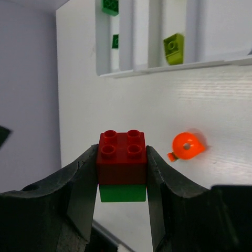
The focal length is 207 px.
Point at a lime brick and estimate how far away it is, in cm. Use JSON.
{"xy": [172, 48], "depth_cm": 35.6}
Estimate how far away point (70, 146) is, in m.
0.737
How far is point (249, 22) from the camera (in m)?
0.286
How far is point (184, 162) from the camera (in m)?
0.388
